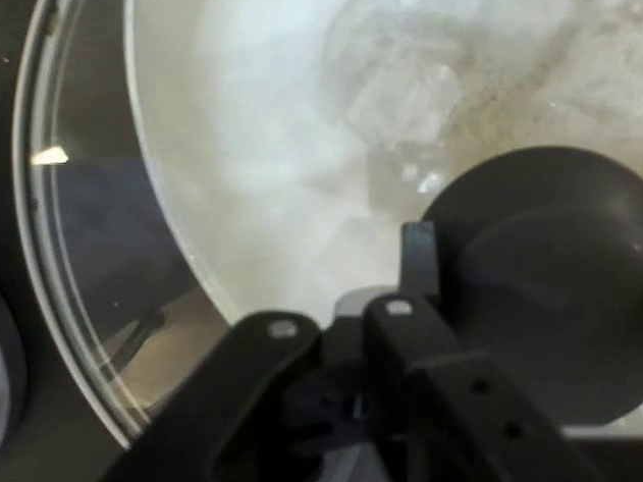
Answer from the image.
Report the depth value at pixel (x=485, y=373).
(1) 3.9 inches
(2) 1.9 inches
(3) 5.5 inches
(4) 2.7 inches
1

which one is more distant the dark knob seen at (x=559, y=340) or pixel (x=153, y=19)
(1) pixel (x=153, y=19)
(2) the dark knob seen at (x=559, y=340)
1

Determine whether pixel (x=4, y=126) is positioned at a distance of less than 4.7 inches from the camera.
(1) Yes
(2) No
2

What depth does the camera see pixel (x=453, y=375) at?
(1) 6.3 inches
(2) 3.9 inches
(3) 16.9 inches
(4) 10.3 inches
2

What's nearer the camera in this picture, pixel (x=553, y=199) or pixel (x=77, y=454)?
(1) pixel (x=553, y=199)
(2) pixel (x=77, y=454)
1

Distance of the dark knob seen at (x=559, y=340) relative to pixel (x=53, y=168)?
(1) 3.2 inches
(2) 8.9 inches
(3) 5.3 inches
3

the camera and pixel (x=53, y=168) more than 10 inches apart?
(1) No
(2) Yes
1

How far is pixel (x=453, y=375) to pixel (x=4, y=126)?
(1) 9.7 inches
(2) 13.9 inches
1

